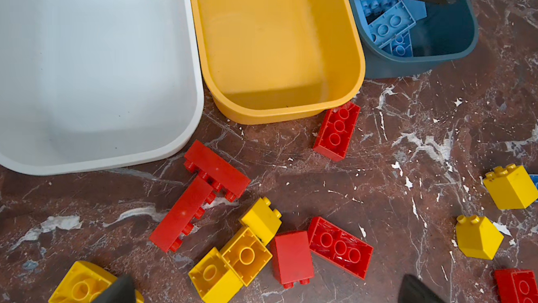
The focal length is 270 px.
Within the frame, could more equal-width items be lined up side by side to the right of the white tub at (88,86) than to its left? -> Yes
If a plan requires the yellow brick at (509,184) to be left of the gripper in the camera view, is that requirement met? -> No
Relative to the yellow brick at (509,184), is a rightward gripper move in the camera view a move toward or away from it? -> Toward
